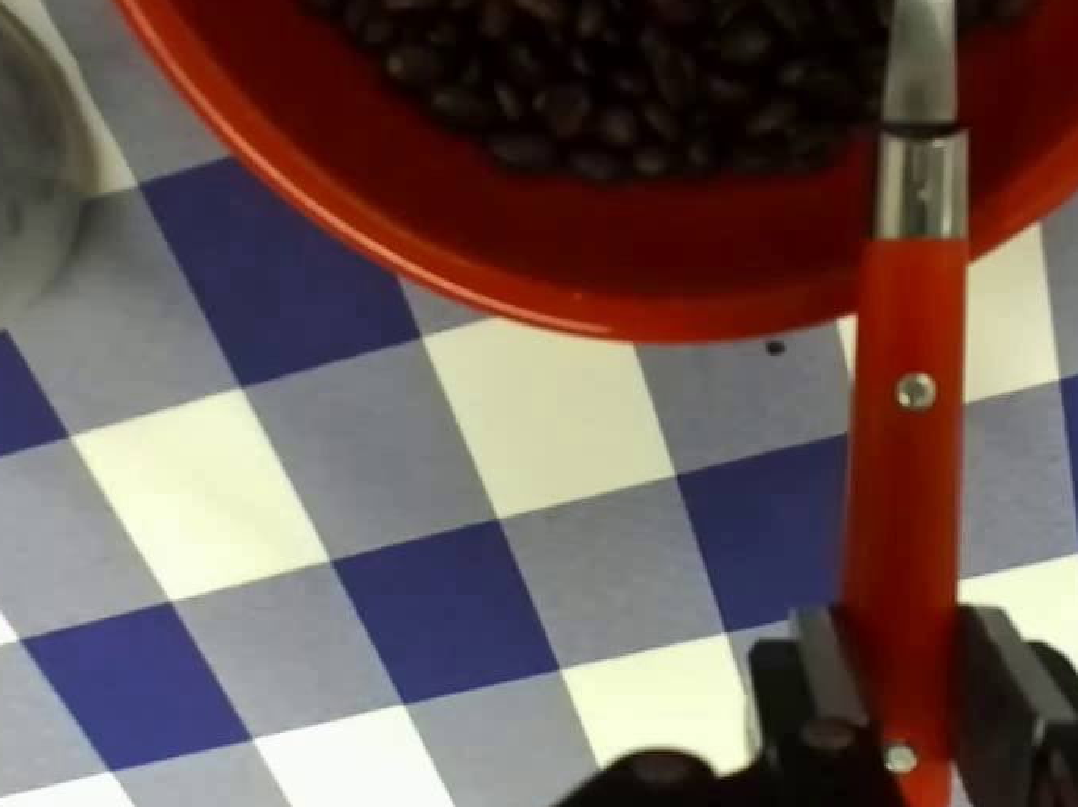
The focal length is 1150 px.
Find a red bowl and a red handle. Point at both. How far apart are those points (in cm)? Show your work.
Red bowl: pixel (715, 260), depth ≈ 18.0 cm
Red handle: pixel (904, 515), depth ≈ 15.5 cm
Gap in the image plane ≈ 4.8 cm
Depth gap = 18.0 − 15.5 = 2.5 cm
Straight-line distance = √(gap in the image plane² + depth gap²) = √(4.8² + 2.5²) = 5.4 cm
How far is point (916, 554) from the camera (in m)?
0.156
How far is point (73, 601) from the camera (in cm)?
26.9
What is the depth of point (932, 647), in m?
0.158
